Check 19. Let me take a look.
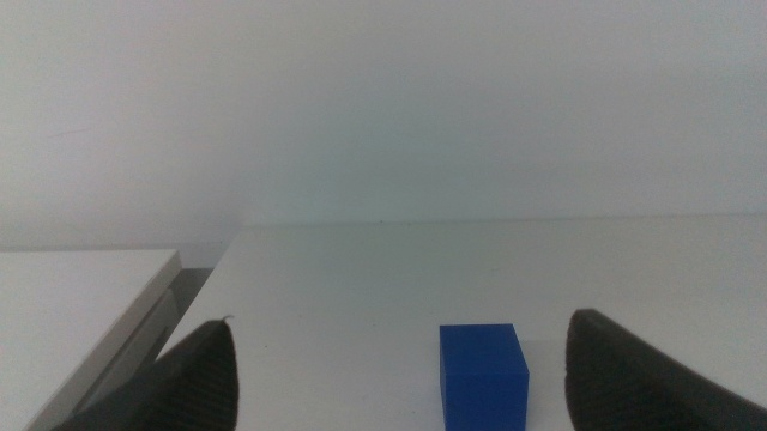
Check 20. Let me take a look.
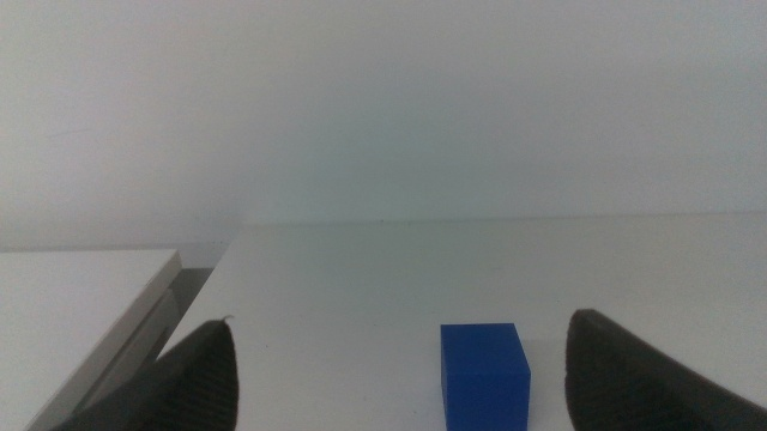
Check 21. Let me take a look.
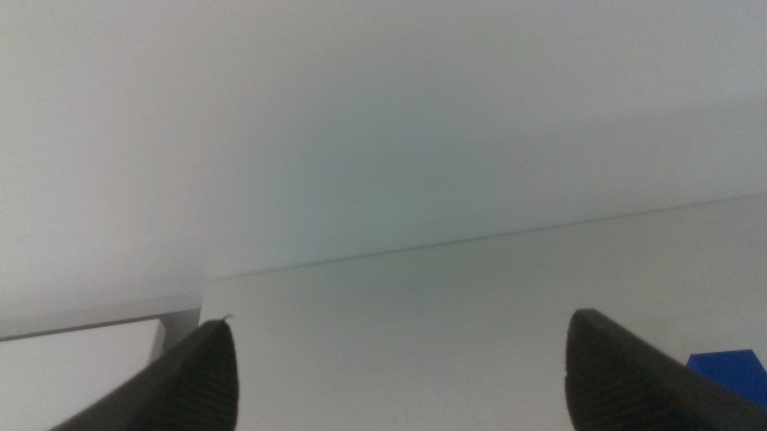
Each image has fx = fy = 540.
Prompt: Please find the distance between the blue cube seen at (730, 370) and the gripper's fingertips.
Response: 16.8 inches

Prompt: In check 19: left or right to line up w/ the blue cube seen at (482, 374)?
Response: right

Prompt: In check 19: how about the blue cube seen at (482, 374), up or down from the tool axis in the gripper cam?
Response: down

